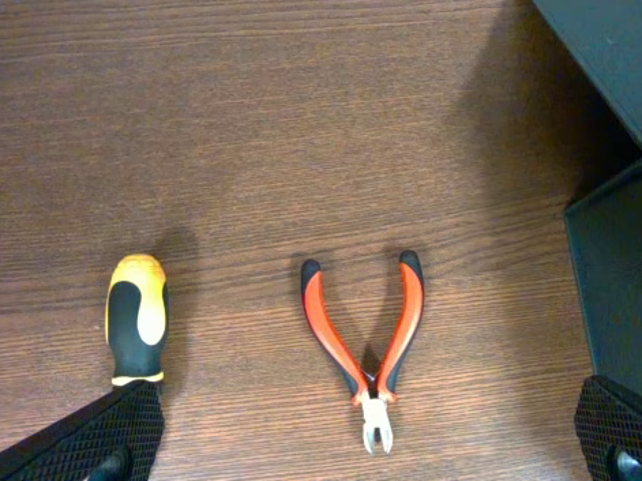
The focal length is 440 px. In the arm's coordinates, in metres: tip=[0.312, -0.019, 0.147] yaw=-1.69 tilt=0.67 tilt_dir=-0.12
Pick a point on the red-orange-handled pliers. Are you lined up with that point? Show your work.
Red-orange-handled pliers: at (372, 389)
Spot straight below the gripper: (367, 365)
Offset right in the picture ≈ 0.002 m
Offset up in the picture ≈ -0.012 m
Picture right, in the arm's axes = (cos(yaw), sin(yaw)) = (cos(-1.69), sin(-1.69)) = (-0.119, -0.993)
Picture up, in the arm's axes = (-sin(yaw), cos(yaw)) = (0.993, -0.119)
Move = offset right × picture right + offset up × picture up = 0.002 × (-0.119, -0.993) + (-0.012) × (0.993, -0.119) = (-0.012, -0.001) m
New position = tip + move = (0.312, -0.019) + (-0.012, -0.001) = (0.300, -0.020) m
Distance to move = √((-0.012)² + (-0.001)²) = 0.012 m
Lined up (within 0.02 m)? 0.012 < 0.02, so yes
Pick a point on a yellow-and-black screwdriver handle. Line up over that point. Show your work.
Yellow-and-black screwdriver handle: at (135, 318)
Spot straight below the gripper: (367, 365)
Offset right in the picture ≈ -0.118 m
Offset up in the picture ≈ 0.023 m
Picture right, in the arm's axes = (cos(yaw), sin(yaw)) = (cos(-1.69), sin(-1.69)) = (-0.119, -0.993)
Picture up, in the arm's axes = (-sin(yaw), cos(yaw)) = (0.993, -0.119)
Move = offset right × picture right + offset up × picture up = -0.118 × (-0.119, -0.993) + 0.023 × (0.993, -0.119) = (0.037, 0.114) m
New position = tip + move = (0.312, -0.019) + (0.037, 0.114) = (0.349, 0.095) m
Distance to move = √(0.037² + 0.114²) = 0.120 m
Lined up before moving (within 0.02 m)? 0.120 ≥ 0.02, so no
